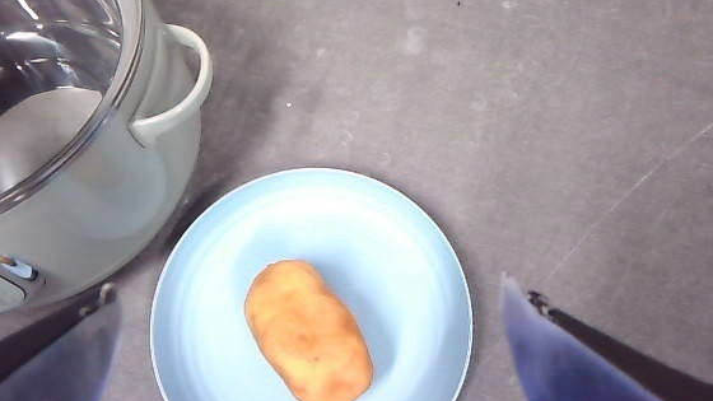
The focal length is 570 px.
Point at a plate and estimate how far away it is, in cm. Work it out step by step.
Pixel: (408, 256)
Edge pixels: (151, 342), (471, 308)
Size in pixels = √((471 - 151)² + (342 - 308)²) = 322 px
Real size ≈ 19.8 cm
Depth = focal length · real size / size in pixels = 570 · 19.8 / 322 = 35.0 cm
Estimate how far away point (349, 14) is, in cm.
48.5
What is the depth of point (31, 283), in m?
0.324
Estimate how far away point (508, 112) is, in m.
0.431
